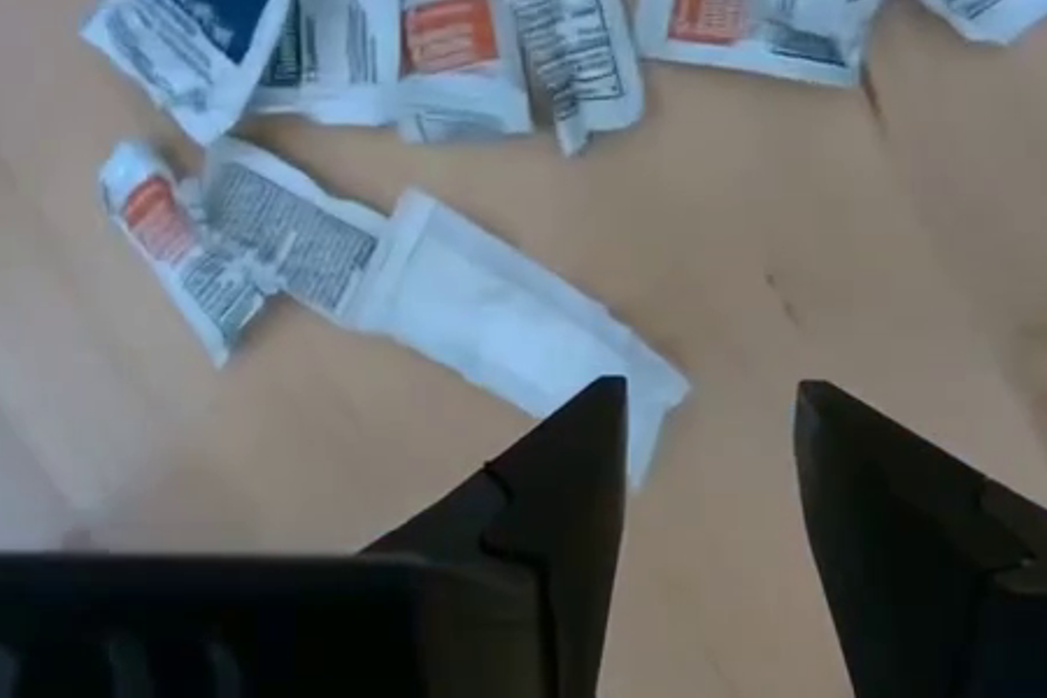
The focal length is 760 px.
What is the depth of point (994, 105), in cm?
15.3
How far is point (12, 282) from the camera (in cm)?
19.6
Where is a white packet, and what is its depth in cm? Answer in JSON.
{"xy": [182, 26], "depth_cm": 16.8}
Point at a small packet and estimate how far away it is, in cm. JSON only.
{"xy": [208, 287], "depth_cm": 18.3}
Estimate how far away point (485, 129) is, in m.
0.169
